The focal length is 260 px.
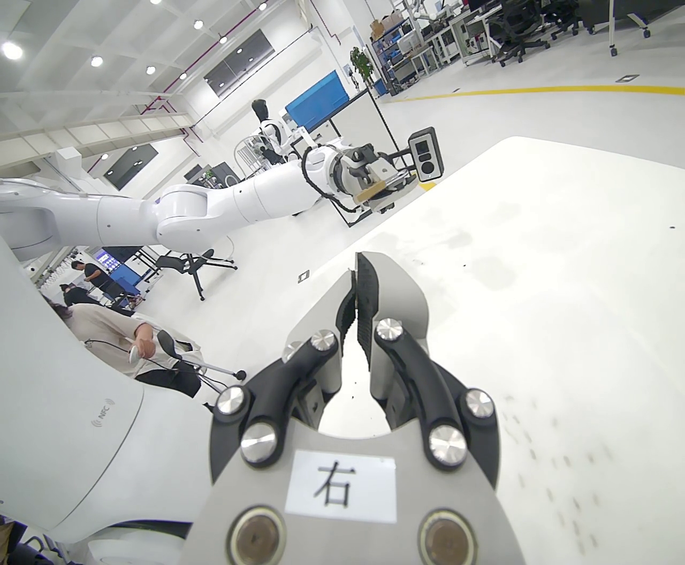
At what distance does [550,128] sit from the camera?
1848 millimetres

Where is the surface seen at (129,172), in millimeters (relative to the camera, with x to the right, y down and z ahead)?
(-4761, -2105, 5185)

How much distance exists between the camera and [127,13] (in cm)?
276.3

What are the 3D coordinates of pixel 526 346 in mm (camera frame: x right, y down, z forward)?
(187, 80, 267)

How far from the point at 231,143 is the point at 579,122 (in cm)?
612.6

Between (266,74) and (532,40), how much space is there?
15.943ft

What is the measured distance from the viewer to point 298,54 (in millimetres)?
5233

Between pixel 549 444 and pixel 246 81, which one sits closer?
pixel 549 444

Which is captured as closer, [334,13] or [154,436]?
[154,436]

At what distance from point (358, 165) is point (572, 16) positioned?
4.855m

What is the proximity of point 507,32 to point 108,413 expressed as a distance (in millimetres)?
5000

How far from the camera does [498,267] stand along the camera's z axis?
0.358m

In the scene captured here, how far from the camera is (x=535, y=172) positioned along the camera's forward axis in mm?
446

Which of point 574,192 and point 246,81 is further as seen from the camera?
point 246,81

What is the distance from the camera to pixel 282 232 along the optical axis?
368.7 centimetres

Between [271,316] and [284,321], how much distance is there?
228mm

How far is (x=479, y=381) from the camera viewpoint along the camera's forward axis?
27.2 cm

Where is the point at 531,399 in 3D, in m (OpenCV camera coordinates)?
(0.168, 0.120, 0.232)

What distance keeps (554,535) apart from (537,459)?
5.2 centimetres

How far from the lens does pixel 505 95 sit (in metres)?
2.749

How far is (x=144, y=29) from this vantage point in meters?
3.262

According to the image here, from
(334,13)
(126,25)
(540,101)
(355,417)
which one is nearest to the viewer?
(355,417)

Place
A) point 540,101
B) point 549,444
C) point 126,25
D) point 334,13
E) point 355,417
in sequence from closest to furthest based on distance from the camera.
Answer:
point 549,444 < point 355,417 < point 540,101 < point 126,25 < point 334,13
